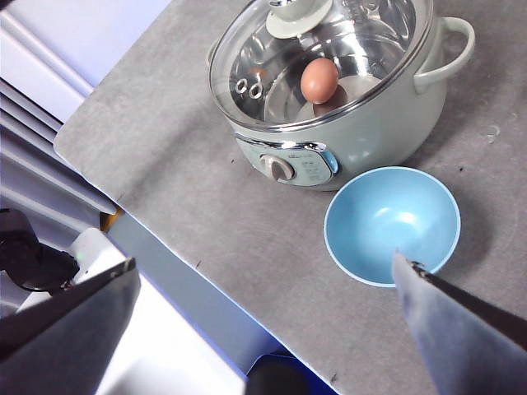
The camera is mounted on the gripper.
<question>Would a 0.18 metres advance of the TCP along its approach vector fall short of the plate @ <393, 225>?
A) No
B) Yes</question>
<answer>B</answer>
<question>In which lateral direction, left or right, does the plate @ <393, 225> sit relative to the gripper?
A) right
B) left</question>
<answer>A</answer>
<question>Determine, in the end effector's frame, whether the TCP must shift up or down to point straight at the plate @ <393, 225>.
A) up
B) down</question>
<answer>B</answer>
